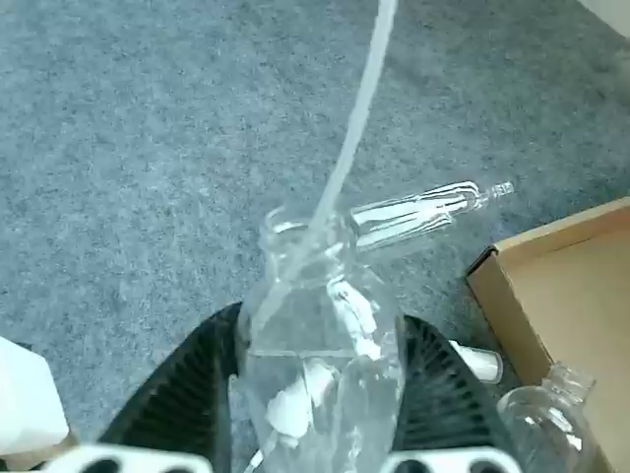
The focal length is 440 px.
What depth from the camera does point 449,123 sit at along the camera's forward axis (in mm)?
326

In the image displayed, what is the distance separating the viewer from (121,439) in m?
0.076

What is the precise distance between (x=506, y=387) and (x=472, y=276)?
62 millimetres

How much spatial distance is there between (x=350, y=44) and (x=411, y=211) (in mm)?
156

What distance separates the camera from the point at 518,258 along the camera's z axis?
0.841ft

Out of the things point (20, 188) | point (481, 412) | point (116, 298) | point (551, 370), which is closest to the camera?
point (481, 412)

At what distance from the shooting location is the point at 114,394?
22.3cm

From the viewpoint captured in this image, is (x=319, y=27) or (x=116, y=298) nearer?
(x=116, y=298)

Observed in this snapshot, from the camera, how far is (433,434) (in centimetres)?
8.4

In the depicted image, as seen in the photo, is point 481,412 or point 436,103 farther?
point 436,103

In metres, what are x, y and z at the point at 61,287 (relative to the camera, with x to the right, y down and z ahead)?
(-0.145, 0.028, 0.245)

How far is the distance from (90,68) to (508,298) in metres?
0.318

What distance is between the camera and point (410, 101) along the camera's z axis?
33.3 centimetres

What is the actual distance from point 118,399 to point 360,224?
16.5cm

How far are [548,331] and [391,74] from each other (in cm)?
21.4

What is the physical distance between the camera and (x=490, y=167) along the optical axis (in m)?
0.311

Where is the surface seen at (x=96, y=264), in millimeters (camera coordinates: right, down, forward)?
(-130, 16, 253)

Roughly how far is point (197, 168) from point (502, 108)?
0.228 meters

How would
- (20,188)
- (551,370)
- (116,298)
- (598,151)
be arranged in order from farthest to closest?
(598,151) > (20,188) > (116,298) > (551,370)

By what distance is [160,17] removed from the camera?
1.156ft

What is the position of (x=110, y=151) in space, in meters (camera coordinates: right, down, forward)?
(-0.140, -0.056, 0.289)

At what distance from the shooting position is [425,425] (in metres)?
0.086
